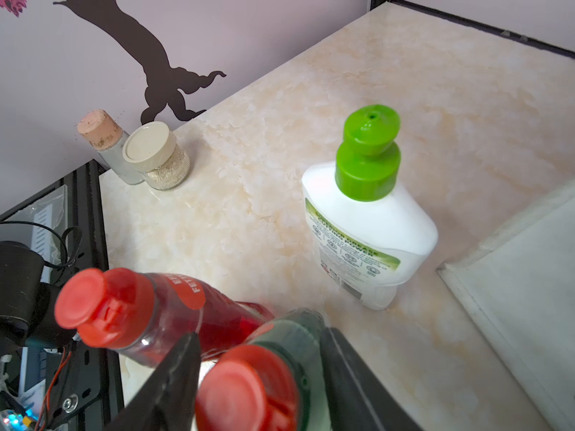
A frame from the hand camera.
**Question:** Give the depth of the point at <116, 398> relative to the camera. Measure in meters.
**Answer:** ~0.25 meters

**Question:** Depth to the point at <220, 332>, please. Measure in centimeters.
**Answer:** ~13 centimeters

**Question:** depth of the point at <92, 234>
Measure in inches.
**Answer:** ~14 inches

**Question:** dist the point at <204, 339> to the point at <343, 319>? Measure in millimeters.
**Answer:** ~173 millimeters

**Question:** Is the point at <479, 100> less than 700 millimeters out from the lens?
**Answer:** yes

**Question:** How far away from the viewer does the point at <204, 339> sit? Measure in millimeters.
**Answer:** ~125 millimeters

